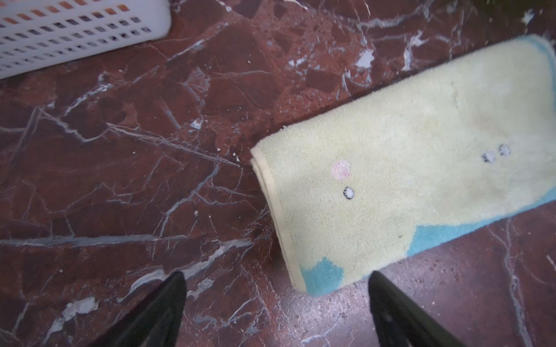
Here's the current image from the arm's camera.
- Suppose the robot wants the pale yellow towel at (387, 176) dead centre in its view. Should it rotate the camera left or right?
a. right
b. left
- a
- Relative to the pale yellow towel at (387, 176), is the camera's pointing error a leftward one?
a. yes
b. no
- a
